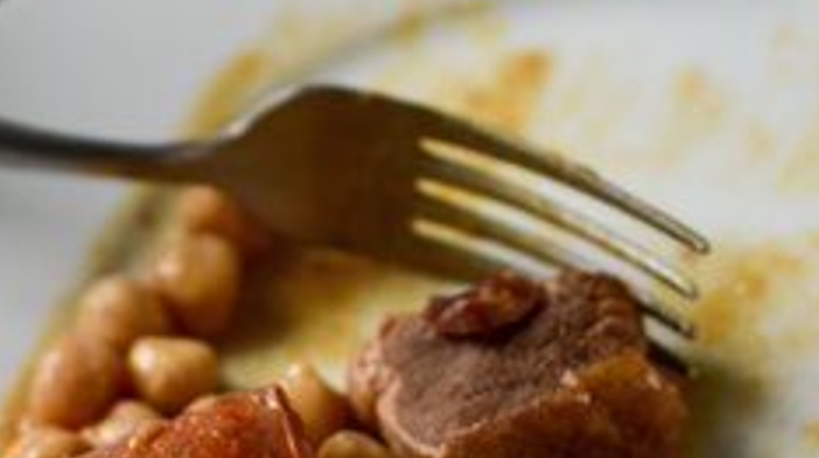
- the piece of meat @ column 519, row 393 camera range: 66.5cm
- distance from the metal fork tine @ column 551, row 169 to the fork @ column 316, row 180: 3.7cm
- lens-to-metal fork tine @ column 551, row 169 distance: 70.2cm
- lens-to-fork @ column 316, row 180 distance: 71.6cm
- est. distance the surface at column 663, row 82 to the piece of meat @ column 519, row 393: 7.8cm
